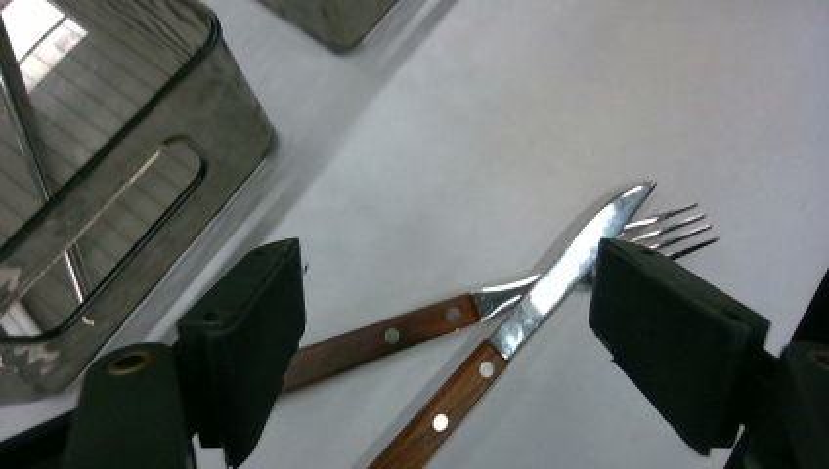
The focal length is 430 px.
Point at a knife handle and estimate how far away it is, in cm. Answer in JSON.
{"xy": [419, 440], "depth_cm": 16.8}
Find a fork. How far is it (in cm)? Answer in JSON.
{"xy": [657, 231], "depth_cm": 19.7}
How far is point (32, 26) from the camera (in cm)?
21.4
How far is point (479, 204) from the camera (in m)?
0.199
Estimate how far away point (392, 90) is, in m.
0.212
